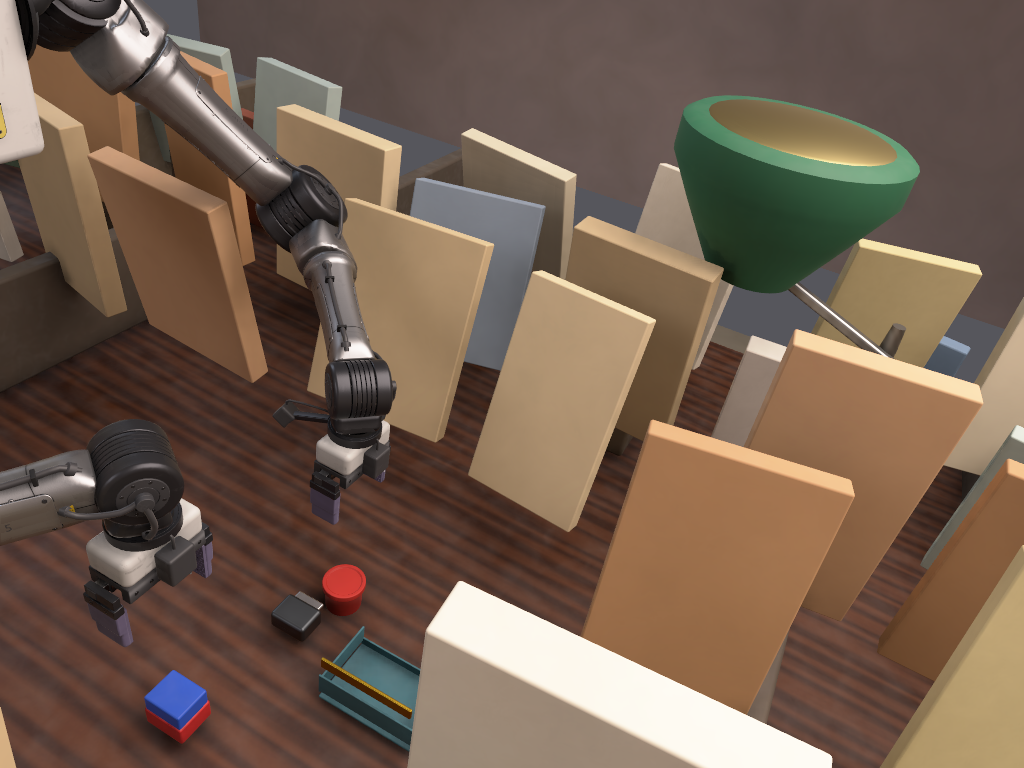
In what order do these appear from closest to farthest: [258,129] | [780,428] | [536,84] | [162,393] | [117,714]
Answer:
[780,428]
[117,714]
[162,393]
[258,129]
[536,84]

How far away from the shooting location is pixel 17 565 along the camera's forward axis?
1.147 metres

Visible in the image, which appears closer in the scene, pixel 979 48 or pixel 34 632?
pixel 34 632

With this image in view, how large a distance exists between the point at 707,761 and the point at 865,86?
13.786ft

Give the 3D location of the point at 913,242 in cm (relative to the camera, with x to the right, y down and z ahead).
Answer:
(216.4, -76.3, 413.8)

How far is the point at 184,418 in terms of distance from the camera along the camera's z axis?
146.1cm

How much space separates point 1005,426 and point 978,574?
1.791 feet

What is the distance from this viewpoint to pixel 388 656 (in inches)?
43.34

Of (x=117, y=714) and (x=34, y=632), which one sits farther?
(x=34, y=632)

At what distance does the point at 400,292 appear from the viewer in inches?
47.91

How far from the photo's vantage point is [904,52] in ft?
12.321

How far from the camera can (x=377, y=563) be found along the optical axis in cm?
125.3

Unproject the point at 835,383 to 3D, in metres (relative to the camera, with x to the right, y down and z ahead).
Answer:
(0.369, -0.001, 0.876)

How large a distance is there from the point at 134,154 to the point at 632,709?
5.368ft

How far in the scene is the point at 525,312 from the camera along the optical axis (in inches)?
43.24

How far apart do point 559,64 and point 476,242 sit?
380.1 centimetres

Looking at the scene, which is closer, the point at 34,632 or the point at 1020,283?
the point at 34,632

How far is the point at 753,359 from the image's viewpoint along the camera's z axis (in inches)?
45.54

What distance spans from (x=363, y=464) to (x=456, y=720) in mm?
501

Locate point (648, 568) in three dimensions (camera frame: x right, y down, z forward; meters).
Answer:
(0.147, 0.199, 0.828)

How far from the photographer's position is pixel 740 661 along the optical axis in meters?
0.846

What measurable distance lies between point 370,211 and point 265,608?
627 millimetres

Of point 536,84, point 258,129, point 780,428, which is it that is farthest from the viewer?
point 536,84
